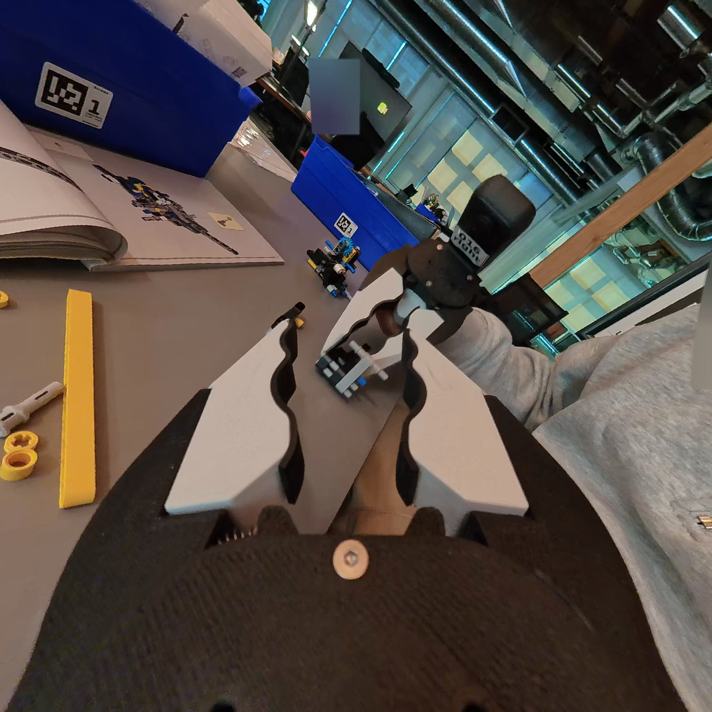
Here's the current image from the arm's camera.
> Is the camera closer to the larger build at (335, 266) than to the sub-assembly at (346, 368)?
No
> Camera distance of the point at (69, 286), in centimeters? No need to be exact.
15 centimeters
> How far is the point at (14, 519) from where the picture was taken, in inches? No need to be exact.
4 inches
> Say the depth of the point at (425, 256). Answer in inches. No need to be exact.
11 inches
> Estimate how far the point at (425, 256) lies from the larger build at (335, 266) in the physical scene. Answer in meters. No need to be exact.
0.11 meters
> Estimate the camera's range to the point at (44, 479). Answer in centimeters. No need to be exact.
10 centimeters
